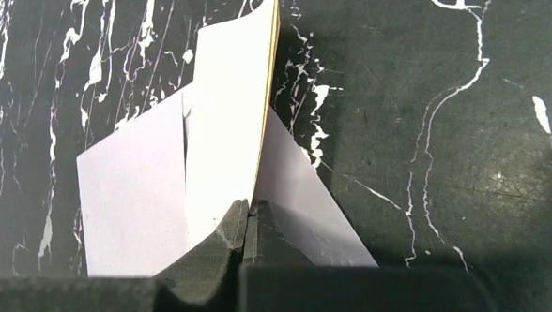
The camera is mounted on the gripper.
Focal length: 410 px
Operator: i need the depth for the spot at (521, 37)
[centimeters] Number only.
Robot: 11.1
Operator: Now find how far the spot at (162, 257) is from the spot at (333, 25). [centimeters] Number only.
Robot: 12.4
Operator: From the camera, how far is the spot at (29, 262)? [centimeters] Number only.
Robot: 26.2
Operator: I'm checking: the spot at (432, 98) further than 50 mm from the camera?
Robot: yes
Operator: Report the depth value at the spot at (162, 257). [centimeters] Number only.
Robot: 18.5
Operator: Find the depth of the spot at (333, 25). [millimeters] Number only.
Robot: 146
